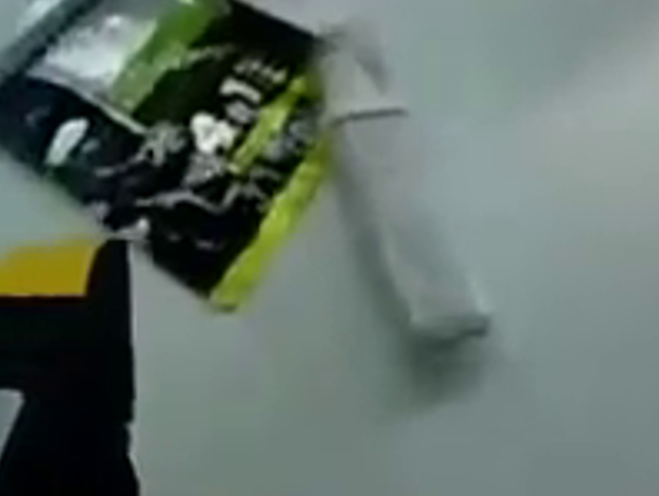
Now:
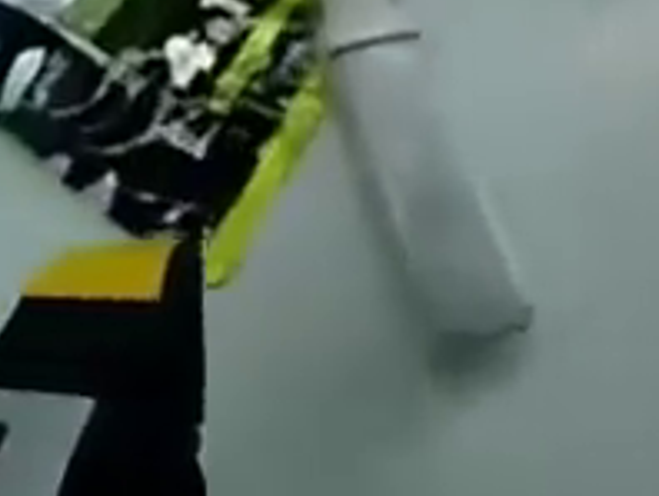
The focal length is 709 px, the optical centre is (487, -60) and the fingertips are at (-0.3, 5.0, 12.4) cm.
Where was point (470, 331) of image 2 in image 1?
[434, 337]
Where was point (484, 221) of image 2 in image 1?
[451, 249]
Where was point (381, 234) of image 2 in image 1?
[366, 267]
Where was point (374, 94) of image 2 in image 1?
[363, 156]
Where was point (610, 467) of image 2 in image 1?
[568, 464]
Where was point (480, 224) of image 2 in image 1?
[448, 252]
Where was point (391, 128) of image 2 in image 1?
[376, 182]
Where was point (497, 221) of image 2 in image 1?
[462, 249]
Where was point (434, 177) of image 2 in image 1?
[411, 217]
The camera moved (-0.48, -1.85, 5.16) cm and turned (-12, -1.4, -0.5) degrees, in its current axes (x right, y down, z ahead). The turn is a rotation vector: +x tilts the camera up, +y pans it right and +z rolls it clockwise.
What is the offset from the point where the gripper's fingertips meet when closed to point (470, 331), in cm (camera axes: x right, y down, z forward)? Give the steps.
In image 1: (434, 337)
Lens distortion: significant, but it mostly cancels in the depth
Without the rotation = (434, 337) rotated by (12, 1.4, 0.5) degrees = (453, 159)
Shift in y = 159 − 331 = -172 px
Pixels from centre = 159 − (-60) = 219 px
Depth = (focal length × move down − pixels from centre × move ahead) ÷ shift = (709 × (-1.85) − 219 × 5.16) ÷ (-172) = (-1311.65 − 1130.04) ÷ (-172) = -2441.69 ÷ (-172) = 14.2 cm
Right of the camera ≈ -0.4 cm
Down from the camera ≈ 8.8 cm
Offset = (right, down, depth) − fingertips = (-0.4, 8.8, 14.2) − (-0.3, 5.0, 12.4) = (-0.1, 3.8, 1.8) cm
Is that point where the fingertips would close? no
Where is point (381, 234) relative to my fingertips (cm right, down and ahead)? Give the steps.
In image 1: (366, 267)
Lens distortion: too large to triangulate
Estimated depth ≈ 18.1 cm
Right of the camera ≈ -2.9 cm
Down from the camera ≈ 8.1 cm
Offset = (right, down, depth) − fingertips = (-2.9, 8.1, 18.1) − (-0.3, 5.0, 12.4) = (-2.6, 3.1, 5.7) cm
Is that point where the fingertips would close? no
